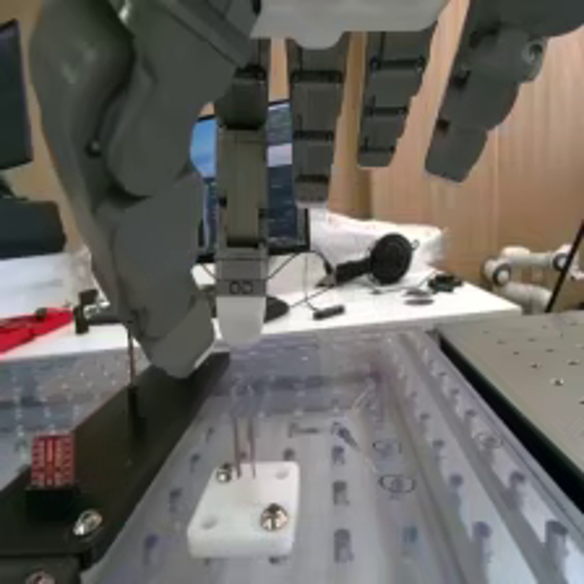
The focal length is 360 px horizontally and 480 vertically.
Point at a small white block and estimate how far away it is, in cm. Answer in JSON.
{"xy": [243, 512], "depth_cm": 13.8}
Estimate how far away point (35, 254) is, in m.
1.181
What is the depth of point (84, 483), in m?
0.165
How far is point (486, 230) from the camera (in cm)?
239.7
